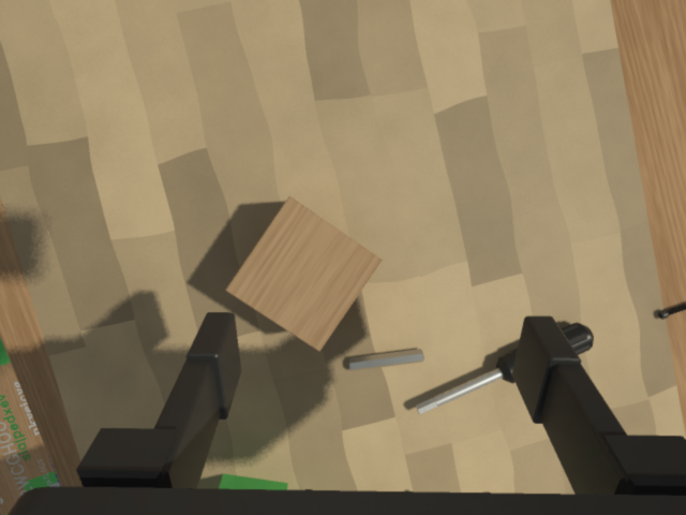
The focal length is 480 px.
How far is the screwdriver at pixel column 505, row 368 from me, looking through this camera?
23.3 cm
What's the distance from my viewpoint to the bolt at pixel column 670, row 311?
24.8 cm
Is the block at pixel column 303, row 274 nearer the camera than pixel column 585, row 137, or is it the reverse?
the block at pixel column 303, row 274
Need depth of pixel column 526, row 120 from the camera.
23.7 cm
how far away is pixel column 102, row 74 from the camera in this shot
21.9 cm
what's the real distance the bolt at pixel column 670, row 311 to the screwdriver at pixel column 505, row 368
9.6 cm
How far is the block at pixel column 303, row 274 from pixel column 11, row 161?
14.9 cm
